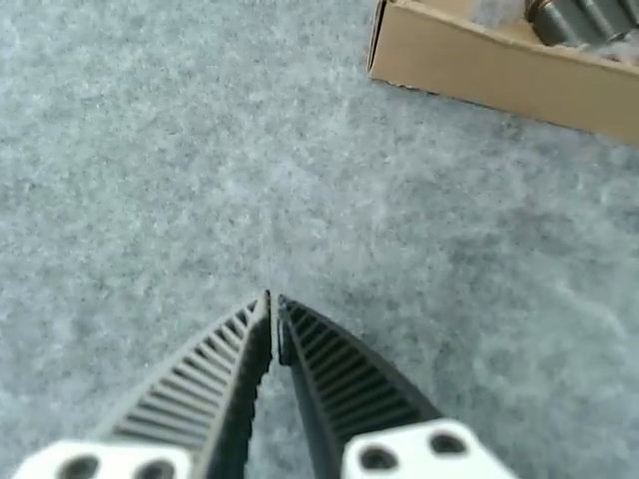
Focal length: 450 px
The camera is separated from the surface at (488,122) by 19 centimetres.
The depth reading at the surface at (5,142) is 19 centimetres.
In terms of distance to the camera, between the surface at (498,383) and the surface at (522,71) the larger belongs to the surface at (522,71).
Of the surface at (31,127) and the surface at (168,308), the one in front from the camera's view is the surface at (168,308).
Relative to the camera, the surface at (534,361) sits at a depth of 15 centimetres.
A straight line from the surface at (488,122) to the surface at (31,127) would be 19 centimetres long.
